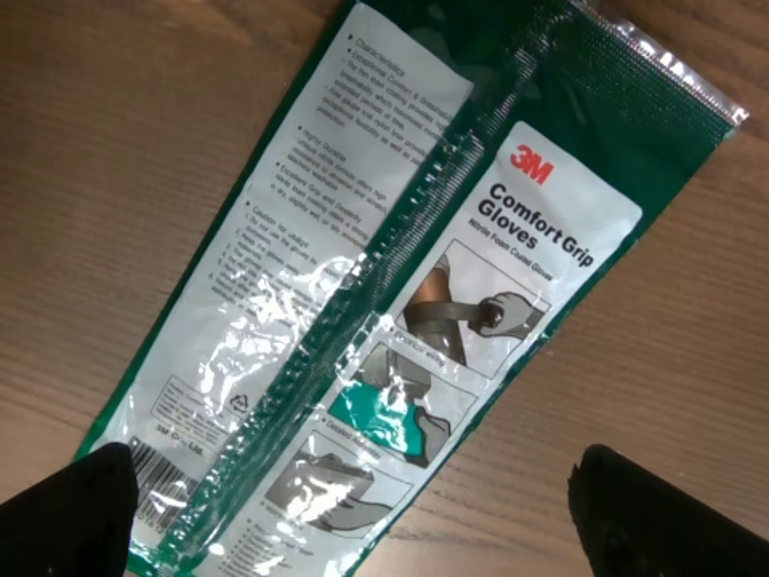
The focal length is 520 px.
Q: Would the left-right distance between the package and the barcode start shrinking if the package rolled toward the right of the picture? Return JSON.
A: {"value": "no"}
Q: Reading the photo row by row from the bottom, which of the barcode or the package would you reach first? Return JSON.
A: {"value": "the barcode"}
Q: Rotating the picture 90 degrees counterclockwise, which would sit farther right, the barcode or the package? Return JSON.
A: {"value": "the barcode"}
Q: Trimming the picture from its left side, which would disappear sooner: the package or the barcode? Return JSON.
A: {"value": "the barcode"}
